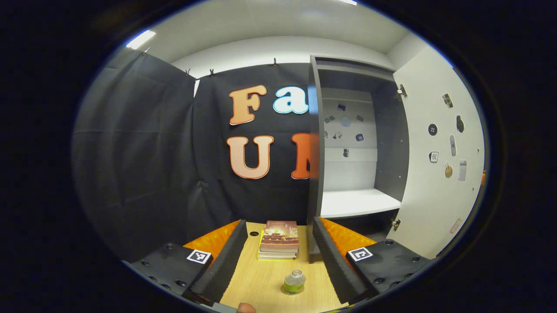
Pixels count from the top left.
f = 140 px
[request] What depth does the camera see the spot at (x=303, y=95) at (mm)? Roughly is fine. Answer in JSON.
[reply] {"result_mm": 835}
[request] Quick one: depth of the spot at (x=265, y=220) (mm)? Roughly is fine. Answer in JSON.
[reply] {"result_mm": 916}
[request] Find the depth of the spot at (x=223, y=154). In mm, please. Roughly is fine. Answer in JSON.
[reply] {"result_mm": 951}
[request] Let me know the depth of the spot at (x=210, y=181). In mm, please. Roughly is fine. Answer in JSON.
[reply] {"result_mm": 954}
